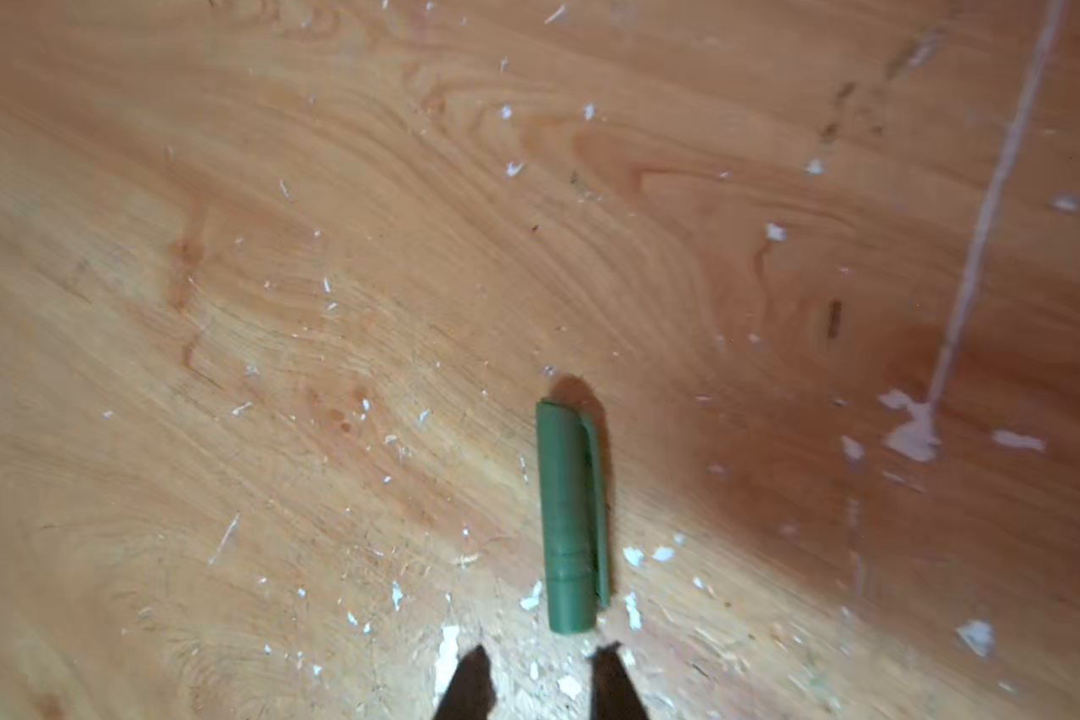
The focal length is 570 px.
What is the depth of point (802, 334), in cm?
14.9
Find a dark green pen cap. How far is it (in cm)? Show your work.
Position in the image: (570, 441)
Edge pixels: (542, 517), (605, 513)
Apparent size = √((605 - 542)² + (517 - 513)²) = 63 px
Physical size ≈ 1.8 cm
Depth = focal length · physical size / apparent size = 570 · 1.8 / 63 = 16.3 cm
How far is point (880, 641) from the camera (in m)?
0.14
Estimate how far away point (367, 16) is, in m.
0.20
